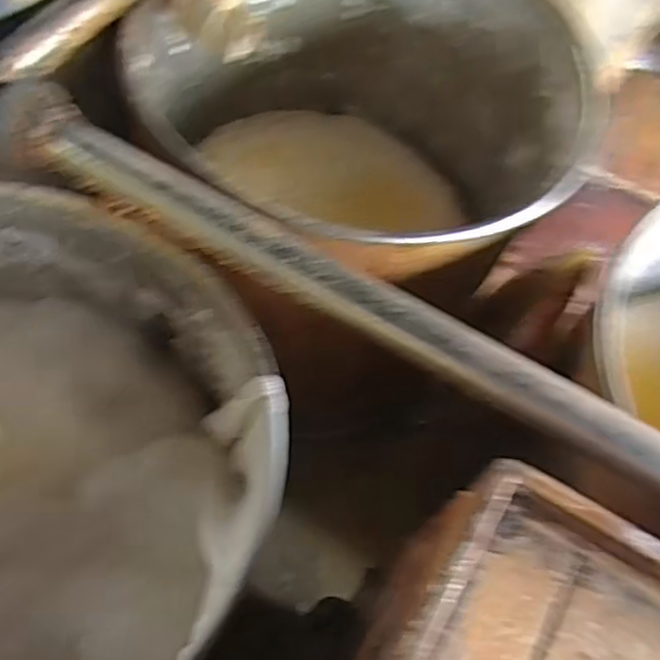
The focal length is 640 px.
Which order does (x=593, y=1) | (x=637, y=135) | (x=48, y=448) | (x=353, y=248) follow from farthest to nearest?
(x=637, y=135) > (x=593, y=1) > (x=353, y=248) > (x=48, y=448)

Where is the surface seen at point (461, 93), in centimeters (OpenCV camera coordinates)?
(26.5, -49.3, 155.4)

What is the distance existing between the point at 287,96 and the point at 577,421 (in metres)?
1.222

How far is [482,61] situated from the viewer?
58.76 inches

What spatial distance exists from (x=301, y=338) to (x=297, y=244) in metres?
0.563

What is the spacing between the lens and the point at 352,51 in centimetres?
167.5

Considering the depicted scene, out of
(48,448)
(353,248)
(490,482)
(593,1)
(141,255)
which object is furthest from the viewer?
(593,1)

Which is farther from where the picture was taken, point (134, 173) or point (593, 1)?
point (593, 1)

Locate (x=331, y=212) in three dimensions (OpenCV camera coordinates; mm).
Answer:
(-9, -269, 1612)

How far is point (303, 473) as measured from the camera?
4.541 ft

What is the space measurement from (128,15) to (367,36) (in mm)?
691

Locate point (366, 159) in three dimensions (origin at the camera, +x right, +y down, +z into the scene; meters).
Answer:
(0.070, -0.390, 1.639)

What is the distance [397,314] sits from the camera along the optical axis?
31.06 inches

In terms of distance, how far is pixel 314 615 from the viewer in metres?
1.098

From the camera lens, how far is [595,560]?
0.644m

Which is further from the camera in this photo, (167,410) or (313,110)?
(313,110)

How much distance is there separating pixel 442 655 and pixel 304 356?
33.76 inches

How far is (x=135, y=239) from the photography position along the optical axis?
3.060 feet

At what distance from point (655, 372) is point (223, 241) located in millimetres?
853

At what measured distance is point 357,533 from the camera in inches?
54.22

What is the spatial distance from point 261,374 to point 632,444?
16.73 inches

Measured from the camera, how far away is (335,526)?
1382 mm

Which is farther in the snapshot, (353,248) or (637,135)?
(637,135)
